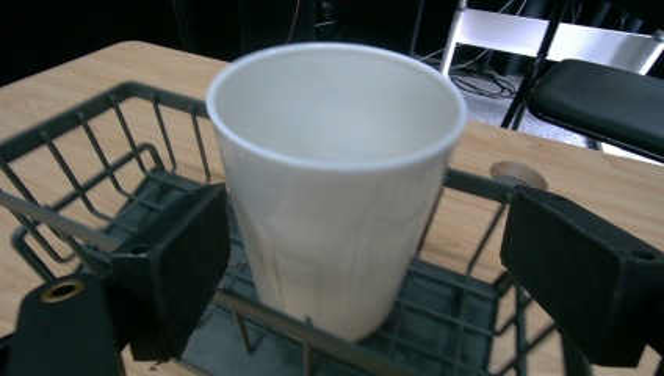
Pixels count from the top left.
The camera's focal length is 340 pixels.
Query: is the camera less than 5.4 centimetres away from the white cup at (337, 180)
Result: no
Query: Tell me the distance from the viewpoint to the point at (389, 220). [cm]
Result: ~8.8 centimetres
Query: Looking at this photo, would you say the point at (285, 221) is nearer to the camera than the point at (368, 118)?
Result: yes
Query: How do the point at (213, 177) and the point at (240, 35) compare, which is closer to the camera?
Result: the point at (213, 177)
